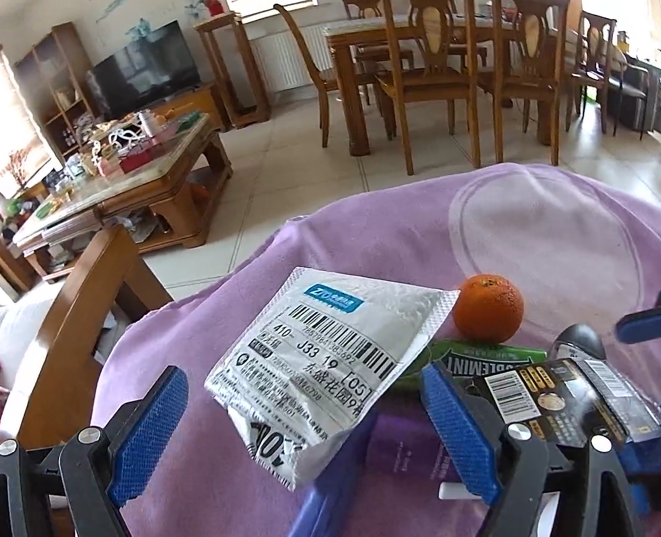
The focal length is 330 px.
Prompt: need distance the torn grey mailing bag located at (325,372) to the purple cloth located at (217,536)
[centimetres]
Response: About 10.0 cm apart.

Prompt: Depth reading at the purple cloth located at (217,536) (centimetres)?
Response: About 10.6 cm.

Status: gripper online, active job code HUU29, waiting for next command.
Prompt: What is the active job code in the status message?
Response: The job code is HUU29.

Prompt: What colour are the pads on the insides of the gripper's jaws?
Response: The pads are blue.

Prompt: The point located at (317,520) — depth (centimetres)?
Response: It's roughly 9.8 cm from the lens.

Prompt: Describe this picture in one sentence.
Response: A gripper with two jaws reaches over a cloth-covered surface holding a mailing bag, a piece of fruit and various packages, with a dining table, chairs, a cluttered coffee table and a television in the room behind.

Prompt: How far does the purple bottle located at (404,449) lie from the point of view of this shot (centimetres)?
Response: About 10.7 cm.

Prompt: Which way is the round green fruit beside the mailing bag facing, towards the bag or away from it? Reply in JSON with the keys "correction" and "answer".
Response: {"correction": "The round fruit beside the mailing bag is orange, not green.", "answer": "It is round, so it has no clear facing direction."}

